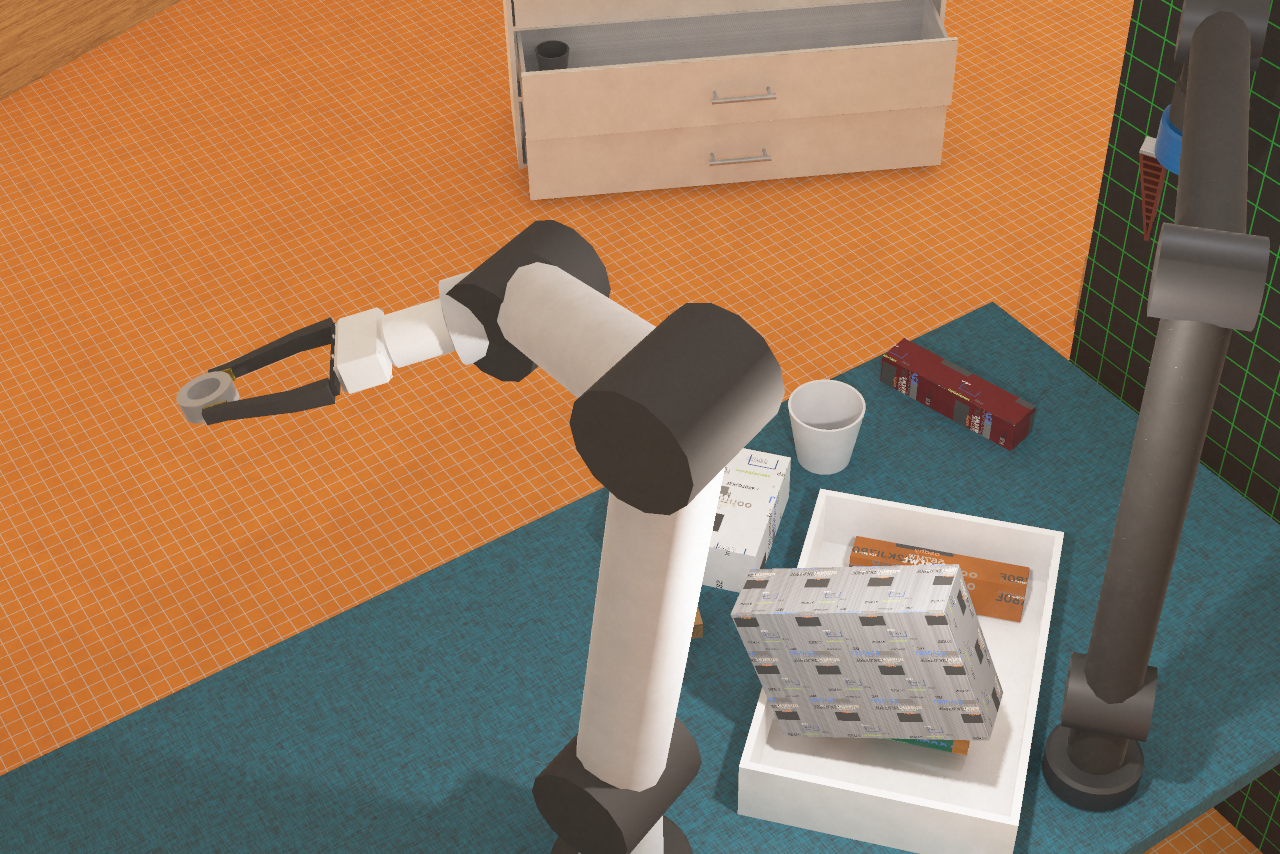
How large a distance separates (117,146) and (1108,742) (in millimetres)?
2852

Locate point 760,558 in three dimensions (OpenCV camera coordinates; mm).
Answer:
(129, 140, 2008)

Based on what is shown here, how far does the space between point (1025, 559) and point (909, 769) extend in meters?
0.292

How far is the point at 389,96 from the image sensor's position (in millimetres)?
4106

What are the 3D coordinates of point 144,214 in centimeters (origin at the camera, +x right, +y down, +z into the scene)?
(-100.3, -43.0, 380.8)

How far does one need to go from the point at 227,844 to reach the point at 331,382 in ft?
1.575

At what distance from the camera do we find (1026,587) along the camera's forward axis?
1946 millimetres

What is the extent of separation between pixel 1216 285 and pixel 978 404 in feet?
2.573

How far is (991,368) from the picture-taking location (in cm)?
227.7

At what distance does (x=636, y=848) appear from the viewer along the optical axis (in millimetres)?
1657

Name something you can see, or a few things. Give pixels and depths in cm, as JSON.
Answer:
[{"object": "box", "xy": [957, 394], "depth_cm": 218.2}]

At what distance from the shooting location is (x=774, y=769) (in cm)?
175.8

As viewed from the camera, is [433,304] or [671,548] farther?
[433,304]

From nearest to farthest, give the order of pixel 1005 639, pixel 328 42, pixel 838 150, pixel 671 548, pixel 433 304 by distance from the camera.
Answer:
pixel 671 548 < pixel 433 304 < pixel 1005 639 < pixel 838 150 < pixel 328 42

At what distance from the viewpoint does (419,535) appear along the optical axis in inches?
123.48

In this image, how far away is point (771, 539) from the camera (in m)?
2.058

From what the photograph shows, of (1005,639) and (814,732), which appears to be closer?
(814,732)

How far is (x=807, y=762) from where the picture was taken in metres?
1.851
